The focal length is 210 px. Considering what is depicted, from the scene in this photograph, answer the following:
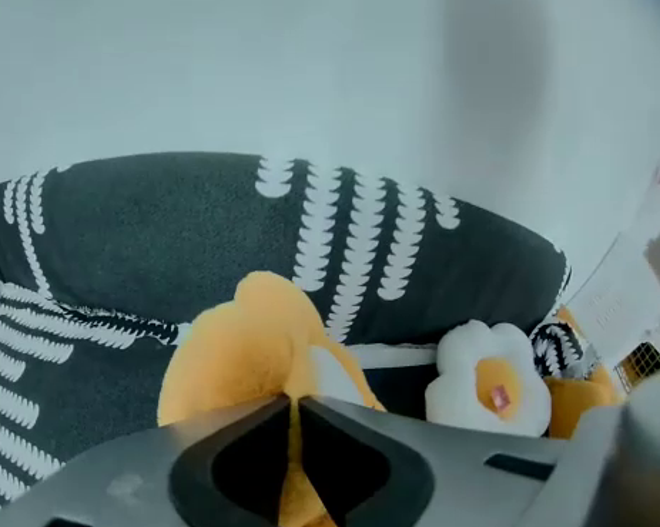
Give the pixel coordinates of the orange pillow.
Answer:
[243, 348]

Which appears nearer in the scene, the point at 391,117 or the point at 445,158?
the point at 391,117

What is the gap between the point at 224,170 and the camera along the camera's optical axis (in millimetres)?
249

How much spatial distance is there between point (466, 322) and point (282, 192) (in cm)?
41.3

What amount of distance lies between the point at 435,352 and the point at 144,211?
0.566 metres

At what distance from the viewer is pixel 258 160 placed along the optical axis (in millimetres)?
264

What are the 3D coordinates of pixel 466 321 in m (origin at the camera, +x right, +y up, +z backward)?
(0.276, -0.107, -0.396)

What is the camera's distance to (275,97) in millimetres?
246

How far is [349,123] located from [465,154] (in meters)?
0.193

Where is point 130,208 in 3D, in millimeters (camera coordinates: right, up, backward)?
(-278, 89, -226)

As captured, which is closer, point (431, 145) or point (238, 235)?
point (238, 235)

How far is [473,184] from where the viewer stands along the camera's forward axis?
34.8 centimetres

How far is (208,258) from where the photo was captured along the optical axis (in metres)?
0.272

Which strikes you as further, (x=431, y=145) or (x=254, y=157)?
(x=431, y=145)

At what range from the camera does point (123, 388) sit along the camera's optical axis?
0.199 m

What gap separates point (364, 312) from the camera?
0.345 meters

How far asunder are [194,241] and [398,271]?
29.9cm

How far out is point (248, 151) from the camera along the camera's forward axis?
0.916 ft
